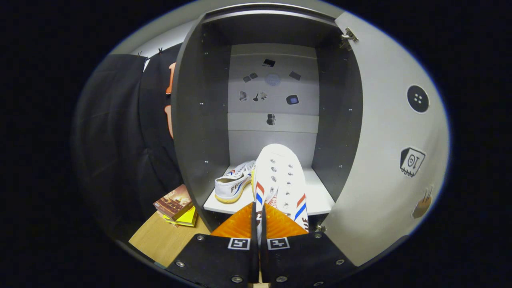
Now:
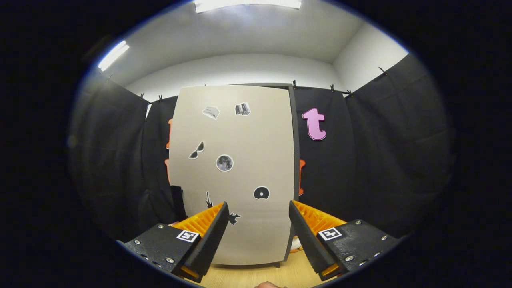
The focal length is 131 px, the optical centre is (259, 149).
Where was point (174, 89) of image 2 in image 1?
[179, 39]
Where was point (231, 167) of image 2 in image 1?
moved
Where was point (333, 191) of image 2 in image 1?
hidden
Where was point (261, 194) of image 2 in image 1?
moved
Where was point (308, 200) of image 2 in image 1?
hidden
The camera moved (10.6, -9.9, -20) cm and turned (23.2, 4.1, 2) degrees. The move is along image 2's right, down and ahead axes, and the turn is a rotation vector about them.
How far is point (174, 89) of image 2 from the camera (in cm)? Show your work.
In image 1: (179, 39)
Lens distortion: too large to triangulate
Depth by eye: about 129.2 cm
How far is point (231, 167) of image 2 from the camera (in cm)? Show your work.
In image 1: it moved, so can't triangulate
Depth by eye: about 31.8 cm
